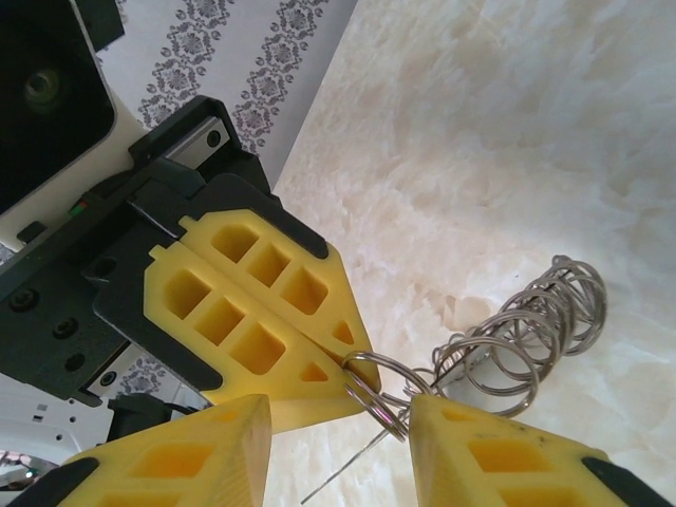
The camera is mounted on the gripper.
> the spot at pixel (104, 261) vs the spot at pixel (564, 32), which is further away
the spot at pixel (564, 32)
> Need depth of the spot at pixel (68, 303) from the camera. Measure in millimeters.
112 mm
> quick q: the spot at pixel (113, 417) under 1000 mm from the cam? (Y/N)
Y
> What is the depth value of the spot at pixel (231, 220), in millimeters?
113 mm
> So which is further, the spot at pixel (578, 256) or the spot at pixel (97, 134)?
the spot at pixel (578, 256)
> I'm wondering how far the spot at pixel (231, 220) is from the spot at pixel (104, 261). Measure in millimeters.
35 mm
> Give an estimate of the distance between the spot at pixel (578, 256) and the spot at pixel (113, 417). Measure in millimeters.
454 mm
